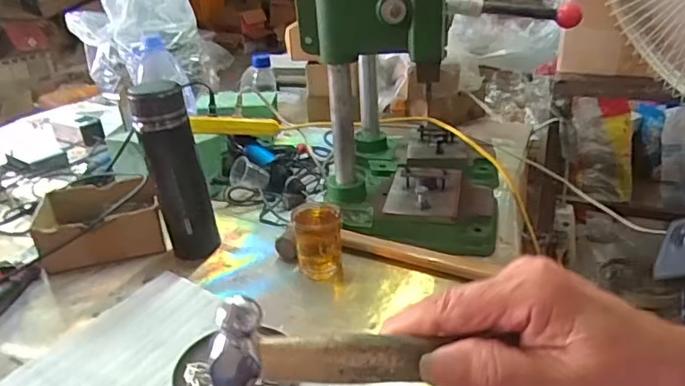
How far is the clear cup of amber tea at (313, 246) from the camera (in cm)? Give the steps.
Endpoints: (317, 202), (317, 280)
Physical size ≈ 9.9 cm
Size in the image = 280 - 202 = 78 px
Focal length ≈ 530 px
Distance from the camera = focal length · physical size / size in the image = 530 · 9.9 / 78 = 67.3 cm
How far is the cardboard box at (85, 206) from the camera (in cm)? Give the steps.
Endpoints: (31, 236), (160, 211)
Physical size ≈ 18.5 cm
Size in the image = √((160 - 31)² + (236 - 211)²) = 131 px
Distance from the camera = focal length · physical size / size in the image = 530 · 18.5 / 131 = 74.8 cm
